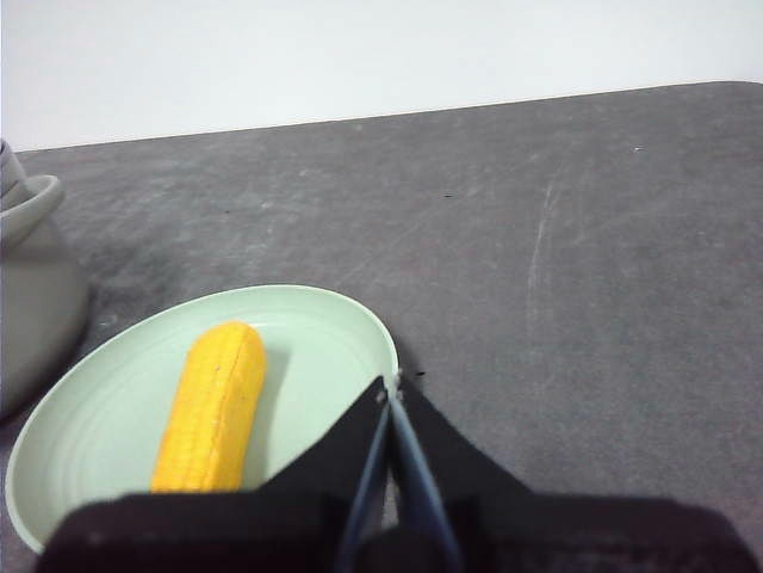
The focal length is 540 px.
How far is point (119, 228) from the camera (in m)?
0.546
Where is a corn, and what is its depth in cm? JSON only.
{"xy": [203, 450], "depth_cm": 23.6}
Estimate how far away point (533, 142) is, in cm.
59.0
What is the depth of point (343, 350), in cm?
32.6
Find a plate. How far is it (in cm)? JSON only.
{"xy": [86, 447], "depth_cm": 29.0}
